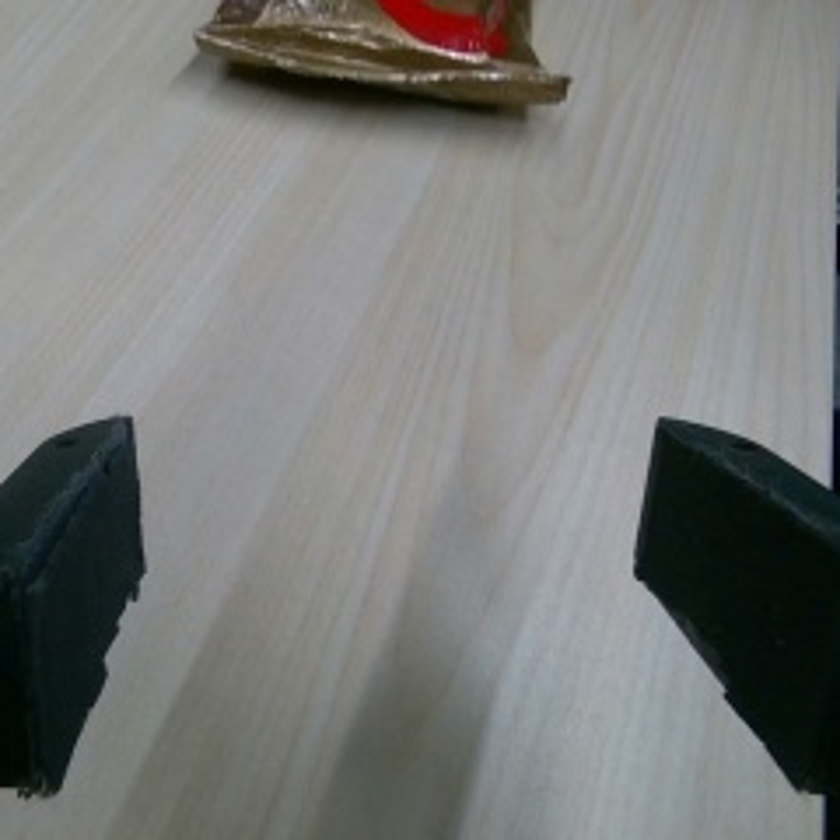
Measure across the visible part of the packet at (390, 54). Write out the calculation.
Physical size ≈ 8.6 cm
Edges: (218, 54), (537, 54)
Size in pixels = 537 − 218 = 319 px
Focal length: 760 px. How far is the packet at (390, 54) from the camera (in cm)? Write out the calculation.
Depth = focal length × physical size / size in pixels = 760 × 8.6 / 319 = 20.5 cm
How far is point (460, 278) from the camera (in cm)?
17.8
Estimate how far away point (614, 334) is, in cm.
17.5
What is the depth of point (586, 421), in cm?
16.2
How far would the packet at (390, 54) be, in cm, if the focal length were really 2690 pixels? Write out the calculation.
Depth = focal length × physical size / size in pixels = 2690 × 8.6 / 319 = 72.5 cm
